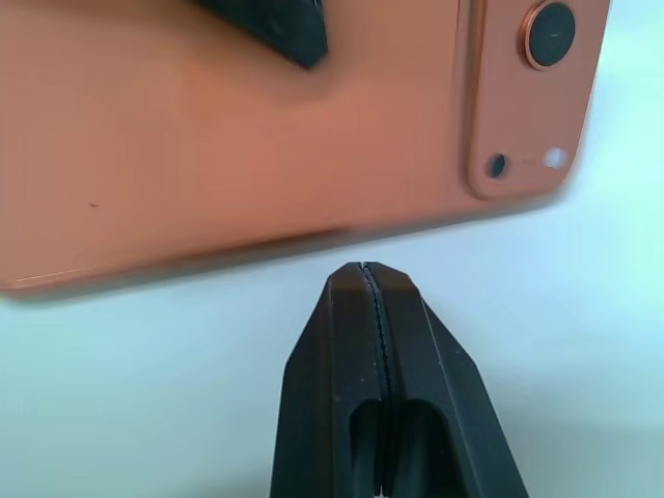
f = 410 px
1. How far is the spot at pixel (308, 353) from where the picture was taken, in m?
Approx. 0.067 meters
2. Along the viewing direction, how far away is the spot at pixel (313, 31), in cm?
Approx. 8.8 centimeters
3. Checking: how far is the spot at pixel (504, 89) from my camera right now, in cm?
Approx. 12.0 centimeters
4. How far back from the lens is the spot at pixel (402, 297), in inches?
Approx. 3.0 inches
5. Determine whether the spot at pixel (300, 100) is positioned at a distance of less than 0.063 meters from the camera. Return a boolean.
False
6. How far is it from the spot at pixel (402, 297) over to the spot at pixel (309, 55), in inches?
Approx. 2.3 inches
